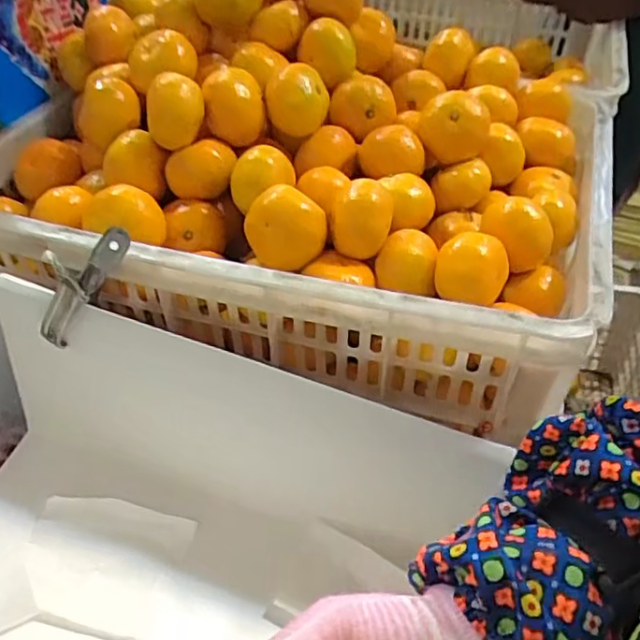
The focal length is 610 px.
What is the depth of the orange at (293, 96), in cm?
56.1
